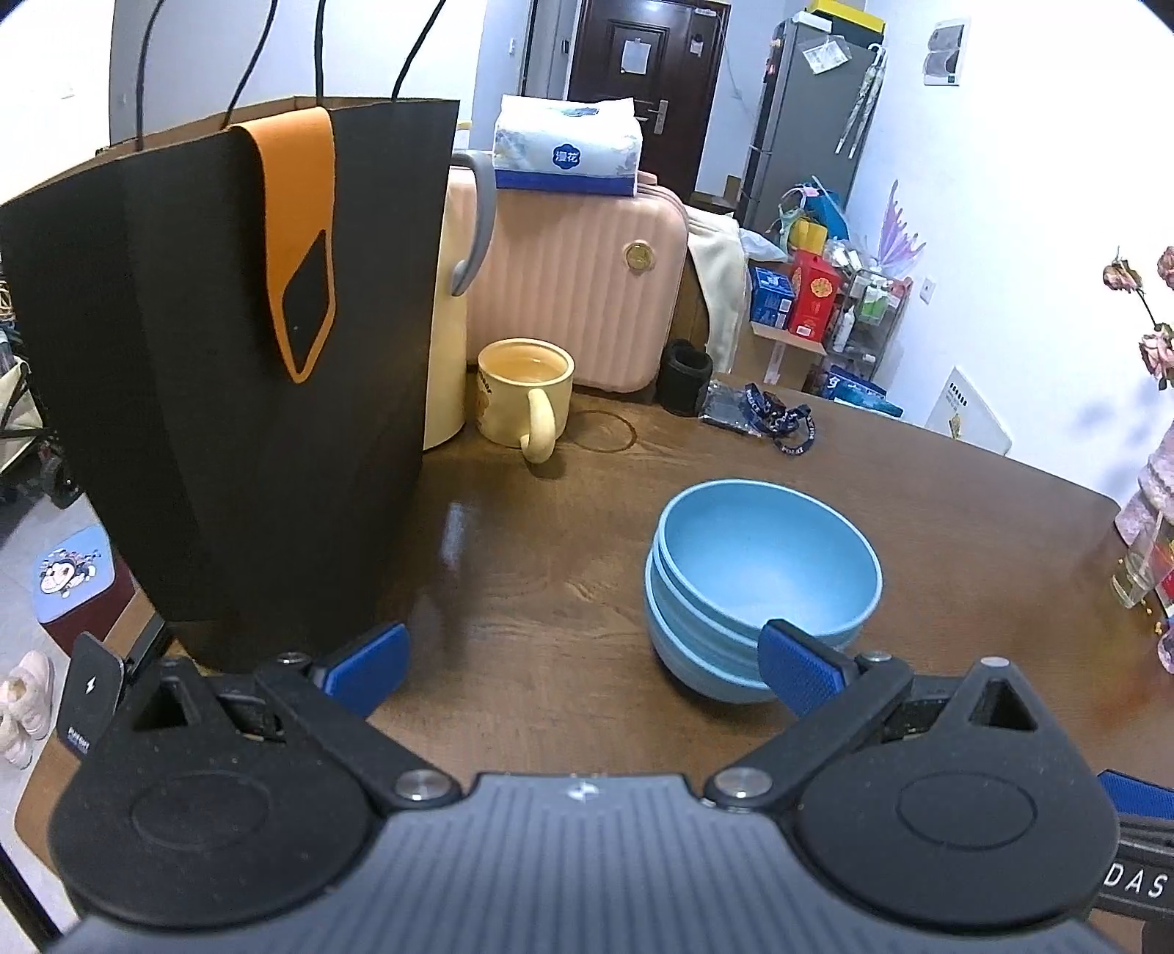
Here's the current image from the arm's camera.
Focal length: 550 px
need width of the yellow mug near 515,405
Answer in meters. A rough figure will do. The yellow mug near 515,405 measures 0.09m across.
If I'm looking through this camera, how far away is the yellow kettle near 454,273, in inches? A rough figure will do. Measured from the camera, the yellow kettle near 454,273 is 17in away.
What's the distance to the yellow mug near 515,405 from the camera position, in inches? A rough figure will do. Along the camera's viewing axis, the yellow mug near 515,405 is 20in out.
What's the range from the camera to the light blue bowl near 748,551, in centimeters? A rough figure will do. Measured from the camera, the light blue bowl near 748,551 is 41cm away.
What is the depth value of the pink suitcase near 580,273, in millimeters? The pink suitcase near 580,273 sits 541mm from the camera.
